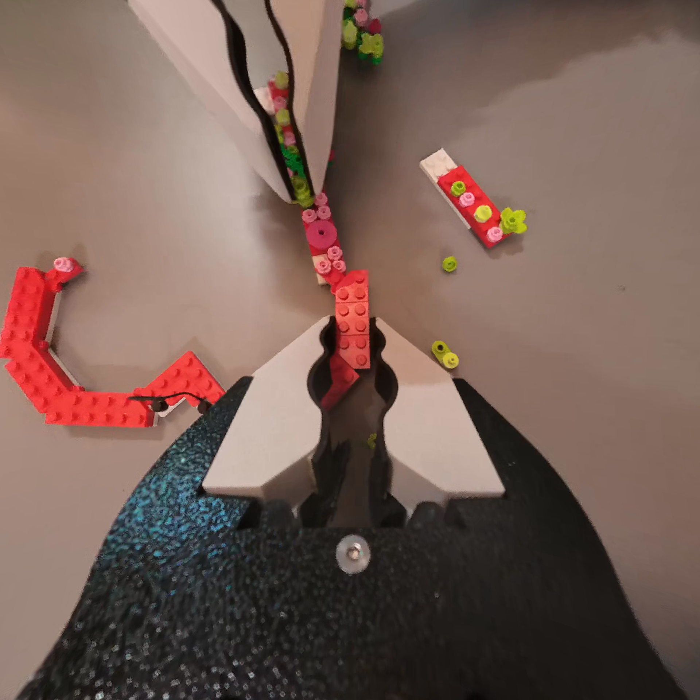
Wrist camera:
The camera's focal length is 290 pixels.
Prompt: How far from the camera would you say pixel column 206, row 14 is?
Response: about 8.2cm

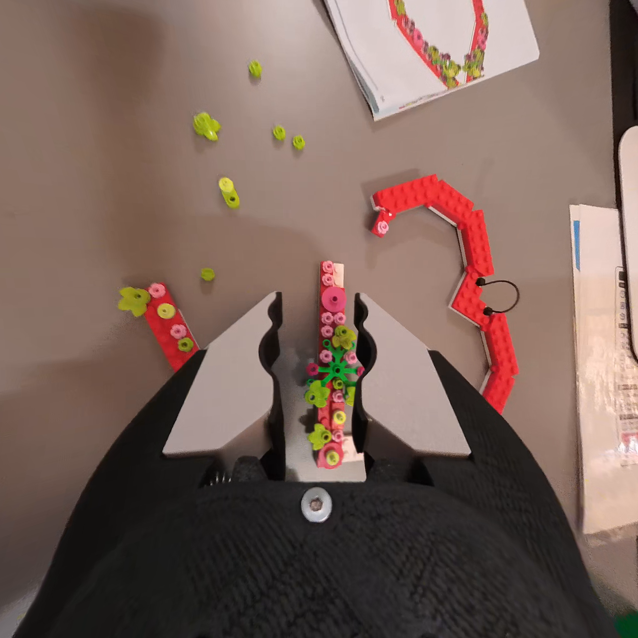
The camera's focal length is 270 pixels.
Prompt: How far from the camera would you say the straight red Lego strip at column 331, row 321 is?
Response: about 16.5cm

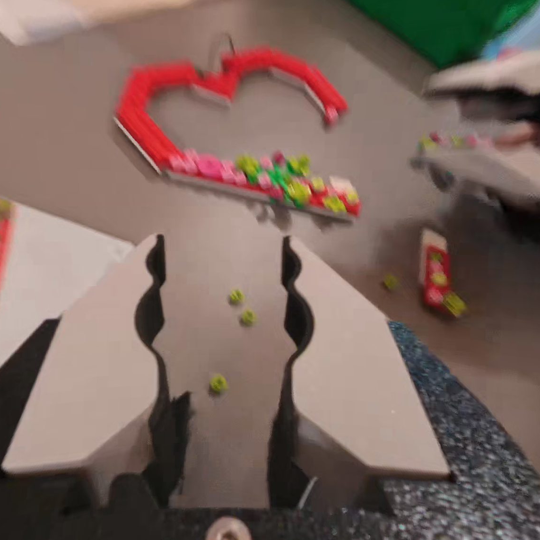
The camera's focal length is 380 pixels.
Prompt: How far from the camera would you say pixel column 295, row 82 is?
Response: about 33.5cm

